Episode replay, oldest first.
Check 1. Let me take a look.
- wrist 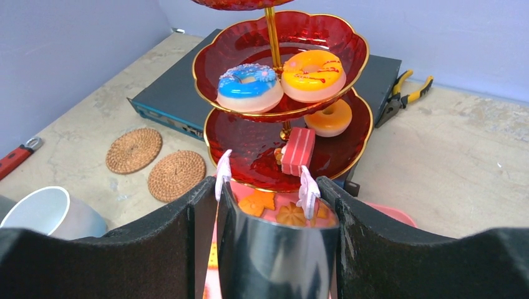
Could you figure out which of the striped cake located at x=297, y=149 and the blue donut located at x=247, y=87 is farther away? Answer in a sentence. The striped cake is the more distant one.
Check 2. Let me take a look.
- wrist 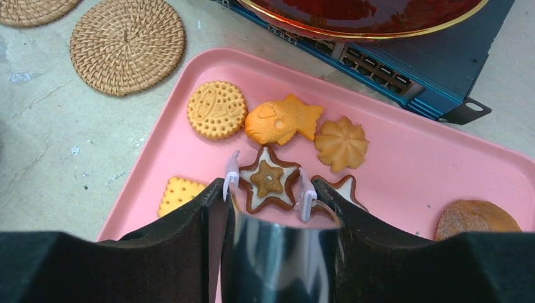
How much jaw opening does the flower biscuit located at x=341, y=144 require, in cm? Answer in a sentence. I'd say 4 centimeters.
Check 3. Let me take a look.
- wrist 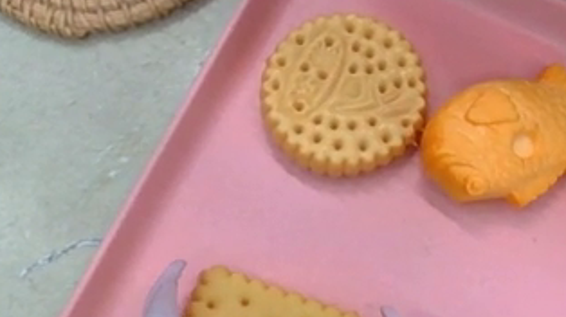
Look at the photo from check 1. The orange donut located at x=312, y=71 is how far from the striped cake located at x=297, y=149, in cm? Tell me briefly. 12 centimeters or so.
